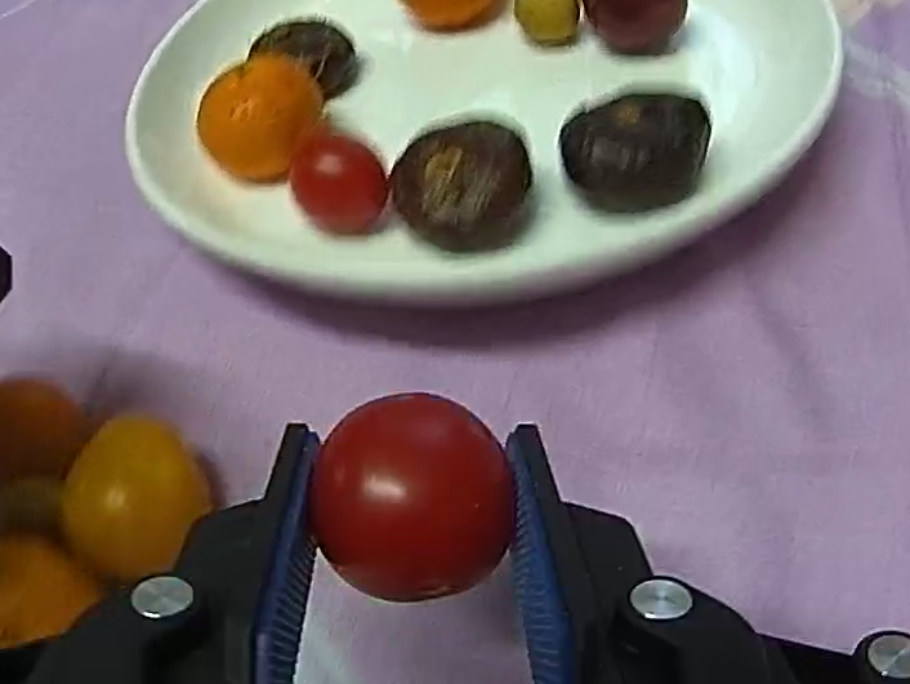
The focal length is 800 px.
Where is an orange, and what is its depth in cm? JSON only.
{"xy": [254, 116], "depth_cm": 25.2}
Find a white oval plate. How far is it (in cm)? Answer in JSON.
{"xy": [763, 52], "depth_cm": 25.6}
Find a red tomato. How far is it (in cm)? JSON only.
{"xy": [411, 494], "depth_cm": 10.2}
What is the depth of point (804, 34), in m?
0.239
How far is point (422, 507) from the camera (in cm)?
10.1
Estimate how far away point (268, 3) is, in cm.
34.0
